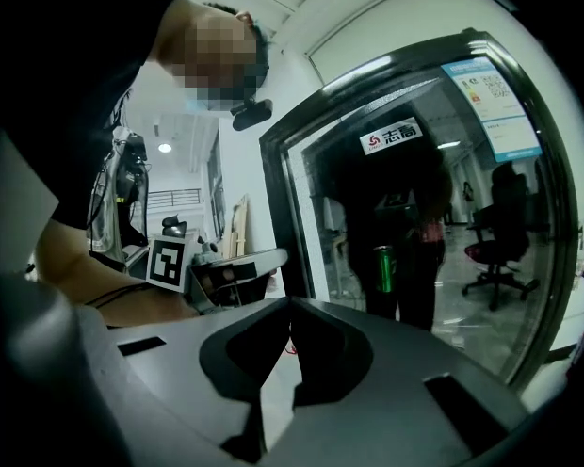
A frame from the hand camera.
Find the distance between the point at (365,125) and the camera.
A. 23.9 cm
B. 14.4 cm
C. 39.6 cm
B. 14.4 cm
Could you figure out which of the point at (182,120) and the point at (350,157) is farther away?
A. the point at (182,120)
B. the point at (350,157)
A. the point at (182,120)
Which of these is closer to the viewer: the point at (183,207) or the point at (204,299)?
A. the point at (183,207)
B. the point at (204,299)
B. the point at (204,299)
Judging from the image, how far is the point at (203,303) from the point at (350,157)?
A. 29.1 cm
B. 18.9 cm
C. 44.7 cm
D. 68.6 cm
A. 29.1 cm
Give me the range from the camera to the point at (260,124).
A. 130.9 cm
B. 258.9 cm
A. 130.9 cm
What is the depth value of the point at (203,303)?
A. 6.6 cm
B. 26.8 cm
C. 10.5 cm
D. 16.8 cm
D. 16.8 cm
